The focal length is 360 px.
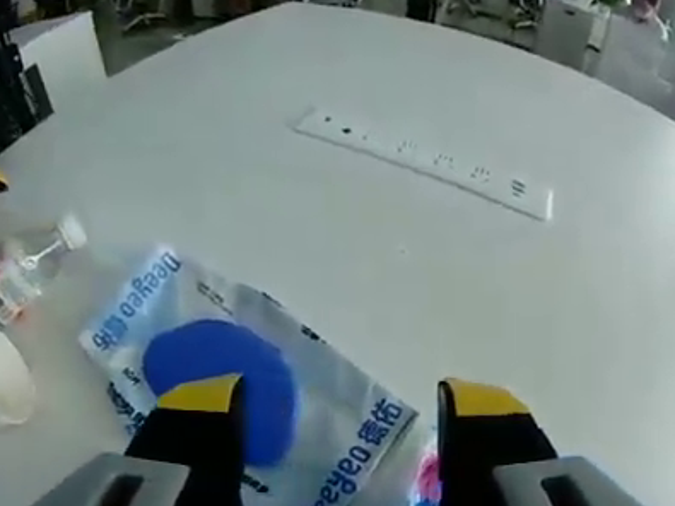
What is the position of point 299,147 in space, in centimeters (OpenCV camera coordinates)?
(-4.0, -11.2, 37.2)

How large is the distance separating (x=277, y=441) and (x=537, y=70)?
75.8cm

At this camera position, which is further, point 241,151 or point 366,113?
point 366,113

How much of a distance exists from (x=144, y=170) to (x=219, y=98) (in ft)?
0.555

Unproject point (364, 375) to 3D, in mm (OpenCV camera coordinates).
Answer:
(16, 73, 206)

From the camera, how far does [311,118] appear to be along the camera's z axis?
0.410m

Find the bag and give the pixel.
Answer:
(252, 382)

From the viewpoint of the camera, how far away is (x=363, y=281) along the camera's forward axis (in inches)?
10.51

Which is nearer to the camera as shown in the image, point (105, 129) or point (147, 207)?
point (147, 207)

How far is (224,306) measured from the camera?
237 mm

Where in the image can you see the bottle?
[24,269]

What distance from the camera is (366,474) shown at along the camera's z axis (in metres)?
0.165

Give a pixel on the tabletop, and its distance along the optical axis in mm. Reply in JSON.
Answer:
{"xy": [628, 286], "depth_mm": 260}

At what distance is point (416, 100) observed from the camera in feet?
1.481

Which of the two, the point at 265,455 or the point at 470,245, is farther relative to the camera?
the point at 470,245

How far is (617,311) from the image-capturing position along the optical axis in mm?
243

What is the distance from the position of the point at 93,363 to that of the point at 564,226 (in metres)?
0.428

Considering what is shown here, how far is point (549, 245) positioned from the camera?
0.956 ft

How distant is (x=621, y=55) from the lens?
33.91 inches

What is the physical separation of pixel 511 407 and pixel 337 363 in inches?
5.36
